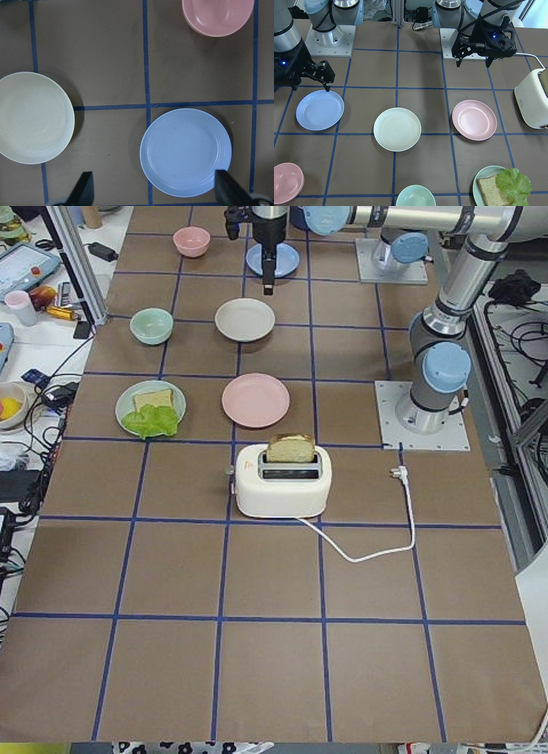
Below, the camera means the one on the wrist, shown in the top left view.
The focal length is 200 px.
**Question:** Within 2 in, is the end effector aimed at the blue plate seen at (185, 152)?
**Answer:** no

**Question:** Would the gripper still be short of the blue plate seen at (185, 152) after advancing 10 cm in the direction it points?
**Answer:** yes

